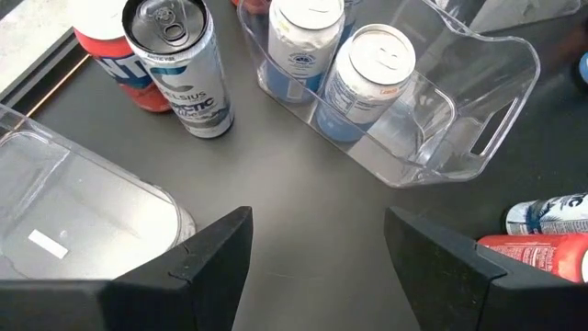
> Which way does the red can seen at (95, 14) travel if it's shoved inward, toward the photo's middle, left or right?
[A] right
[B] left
A
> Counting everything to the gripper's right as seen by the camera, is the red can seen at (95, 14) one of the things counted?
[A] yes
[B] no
B
